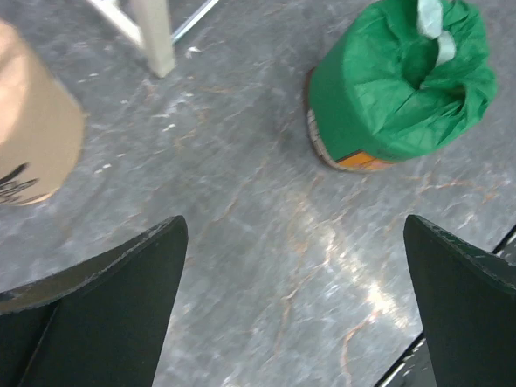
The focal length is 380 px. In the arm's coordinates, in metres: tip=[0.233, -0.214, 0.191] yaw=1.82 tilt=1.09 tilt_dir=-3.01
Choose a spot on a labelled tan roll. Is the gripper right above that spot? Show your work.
Labelled tan roll: at (2, 112)
Spot straight below the gripper: (253, 240)
Error right in the picture: about -0.138 m
Error up in the picture: about 0.060 m
Picture right, in the arm's axes = (cos(yaw), sin(yaw)) = (cos(1.82), sin(1.82)) = (-0.247, 0.969)
Picture up, in the arm's axes = (-sin(yaw), cos(yaw)) = (-0.969, -0.247)
Move = error right * picture right + error up * picture up = -0.138 * (-0.247, 0.969) + 0.060 * (-0.969, -0.247) = (-0.024, -0.149) m
New position = tip + move = (0.233, -0.214) + (-0.024, -0.149) = (0.209, -0.363) m
Distance to move = sqrt((-0.024)^2 + (-0.149)^2) = 0.151 m
Lined up (within 0.02 m)? 0.151 >= 0.02, so no
